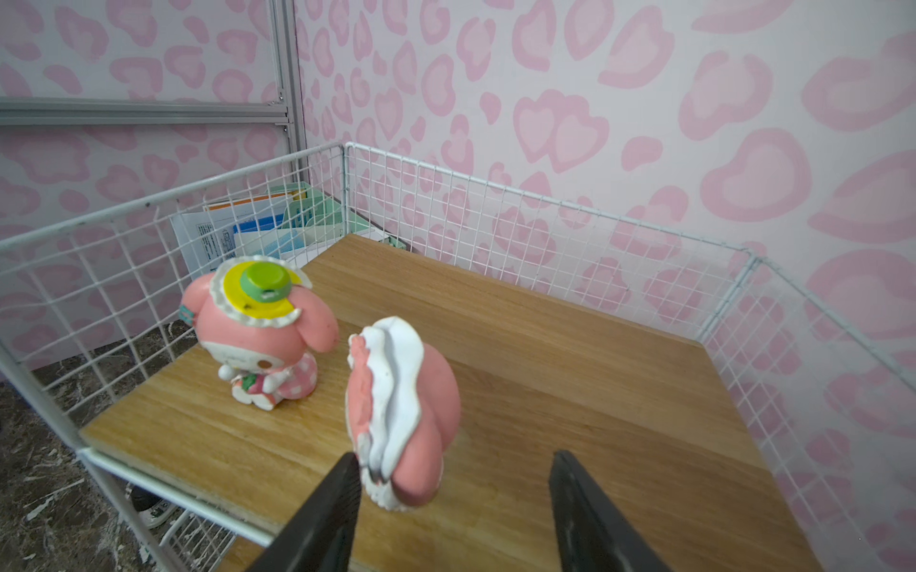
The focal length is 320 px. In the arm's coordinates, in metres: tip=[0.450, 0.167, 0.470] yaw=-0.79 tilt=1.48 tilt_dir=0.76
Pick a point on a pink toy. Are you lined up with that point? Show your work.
Pink toy: pixel (401, 411)
Where the gripper would land, going straight down: (437, 532)
Offset right in the picture ≈ -0.018 m
Offset up in the picture ≈ 0.004 m
Picture right, in the arm's axes = (cos(yaw), sin(yaw)) = (cos(-0.79), sin(-0.79)) = (0.704, -0.710)
Picture up, in the arm's axes = (-sin(yaw), cos(yaw)) = (0.710, 0.704)
Move = offset right × picture right + offset up × picture up = -0.018 × (0.704, -0.710) + 0.004 × (0.710, 0.704) = (-0.010, 0.016) m
Target = tip + move = (0.450, 0.167) + (-0.010, 0.016) = (0.440, 0.183) m
Distance to move = √((-0.010)² + 0.016²) = 0.019 m
Lined up (within 0.02 m)? 0.019 < 0.02, so yes
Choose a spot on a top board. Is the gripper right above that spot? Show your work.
Top board: pixel (569, 346)
Where the gripper would land, going straight down: (437, 532)
Offset right in the picture ≈ 0.081 m
Offset up in the picture ≈ 0.104 m
Picture right, in the arm's axes = (cos(yaw), sin(yaw)) = (cos(-0.79), sin(-0.79)) = (0.704, -0.710)
Picture up, in the arm's axes = (-sin(yaw), cos(yaw)) = (0.710, 0.704)
Move = offset right × picture right + offset up × picture up = 0.081 × (0.704, -0.710) + 0.104 × (0.710, 0.704) = (0.131, 0.016) m
Target = tip + move = (0.450, 0.167) + (0.131, 0.016) = (0.581, 0.183) m
Distance to move = √(0.131² + 0.016²) = 0.132 m
Lined up (within 0.02 m)? 0.132 ≥ 0.02, so no
